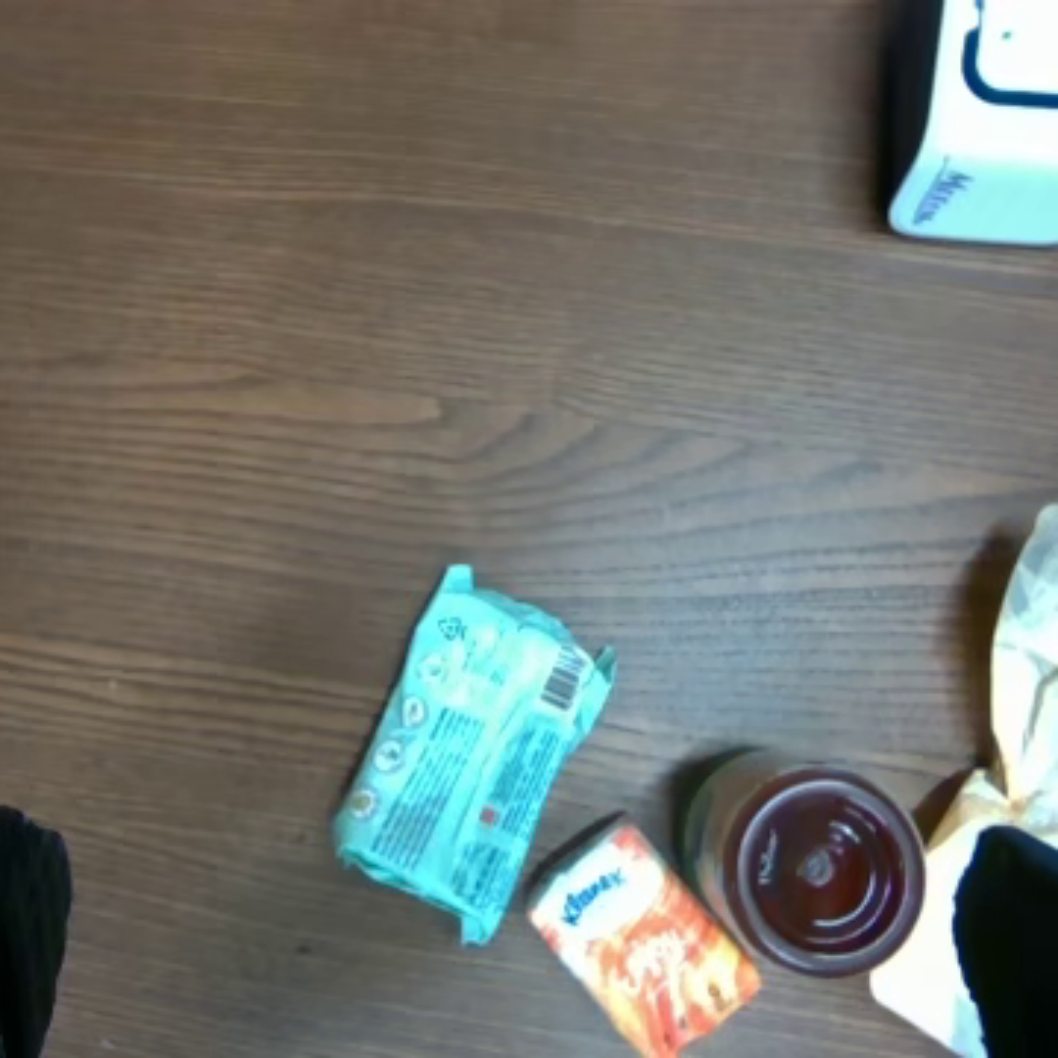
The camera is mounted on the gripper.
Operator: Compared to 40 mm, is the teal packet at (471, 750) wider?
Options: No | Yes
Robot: Yes
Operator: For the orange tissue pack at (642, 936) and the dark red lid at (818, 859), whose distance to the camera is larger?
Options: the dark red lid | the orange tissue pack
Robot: the orange tissue pack
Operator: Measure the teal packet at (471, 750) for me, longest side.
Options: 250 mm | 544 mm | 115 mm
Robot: 115 mm
